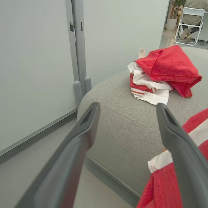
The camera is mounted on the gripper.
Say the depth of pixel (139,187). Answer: Around 37.7 centimeters.
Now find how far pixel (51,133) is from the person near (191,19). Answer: Around 326.8 centimeters.
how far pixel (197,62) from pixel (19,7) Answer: Around 72.8 centimeters.
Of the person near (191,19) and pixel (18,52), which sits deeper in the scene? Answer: The person near (191,19).
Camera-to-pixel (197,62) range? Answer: Around 61.3 centimeters.
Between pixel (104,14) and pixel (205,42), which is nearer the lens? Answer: Pixel (104,14).
